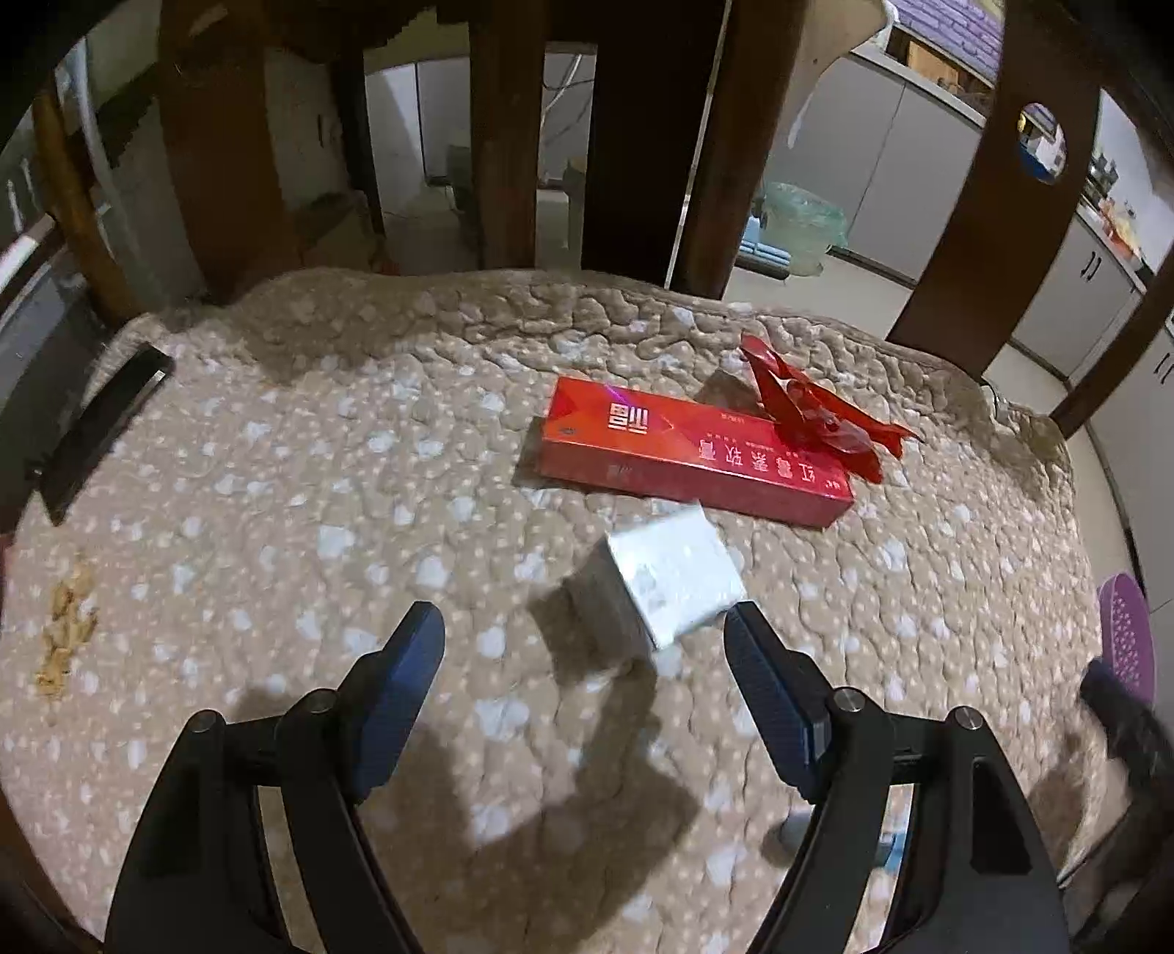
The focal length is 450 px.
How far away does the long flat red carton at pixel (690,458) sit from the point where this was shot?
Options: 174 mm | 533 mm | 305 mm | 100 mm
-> 174 mm
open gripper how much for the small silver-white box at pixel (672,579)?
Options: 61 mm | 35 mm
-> 35 mm
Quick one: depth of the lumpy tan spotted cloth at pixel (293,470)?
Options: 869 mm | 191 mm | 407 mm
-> 191 mm
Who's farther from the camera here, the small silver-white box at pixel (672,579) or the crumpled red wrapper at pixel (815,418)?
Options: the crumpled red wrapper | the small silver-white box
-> the crumpled red wrapper
